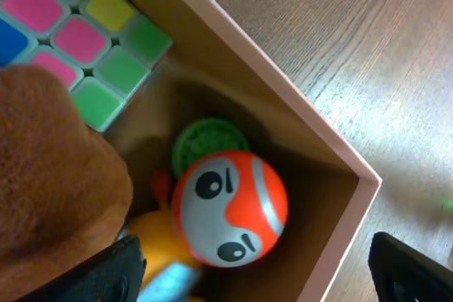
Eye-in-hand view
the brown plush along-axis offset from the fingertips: 1.3 centimeters
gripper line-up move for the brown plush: 7.2 centimeters left; 1.8 centimeters up
